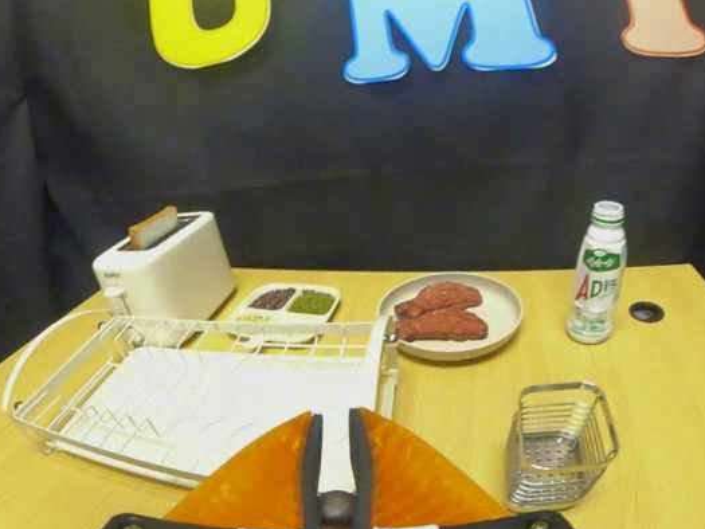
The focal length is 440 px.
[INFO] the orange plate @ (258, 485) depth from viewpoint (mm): 94
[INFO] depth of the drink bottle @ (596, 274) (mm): 453
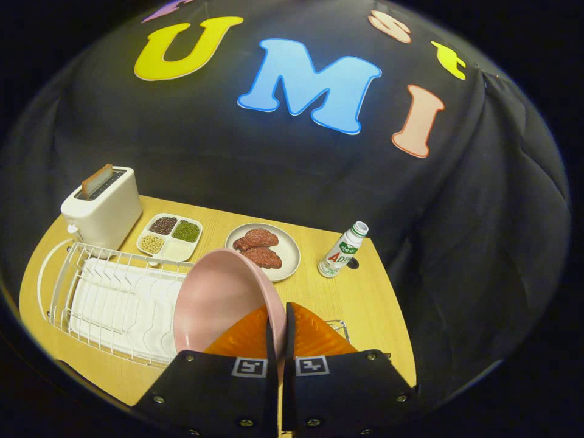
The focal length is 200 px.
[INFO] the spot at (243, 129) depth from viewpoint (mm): 481
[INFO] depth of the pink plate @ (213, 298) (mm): 204
